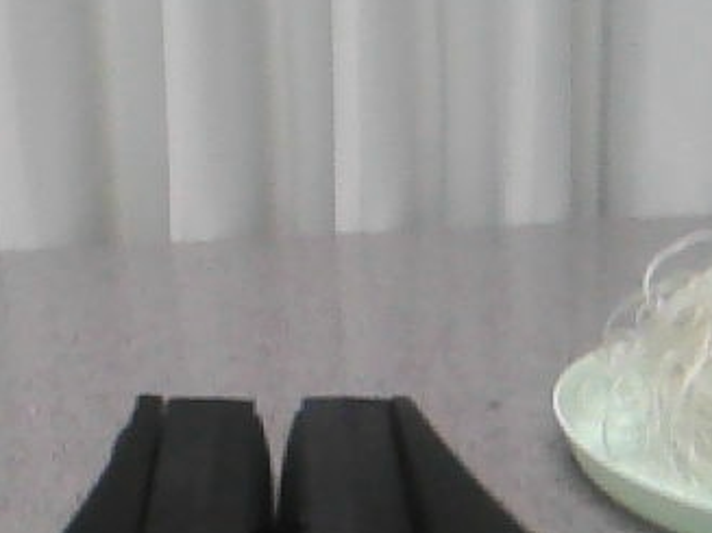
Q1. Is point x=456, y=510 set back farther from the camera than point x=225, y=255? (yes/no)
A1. no

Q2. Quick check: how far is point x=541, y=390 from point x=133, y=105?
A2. approx 42.5 centimeters

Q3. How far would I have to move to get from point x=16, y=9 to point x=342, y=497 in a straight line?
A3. Somewhere around 73.3 centimeters.

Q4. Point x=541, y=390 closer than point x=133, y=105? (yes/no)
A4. yes

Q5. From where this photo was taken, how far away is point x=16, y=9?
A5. That's 75.7 centimeters.

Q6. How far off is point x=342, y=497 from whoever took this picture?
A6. It's 9.8 centimeters away.

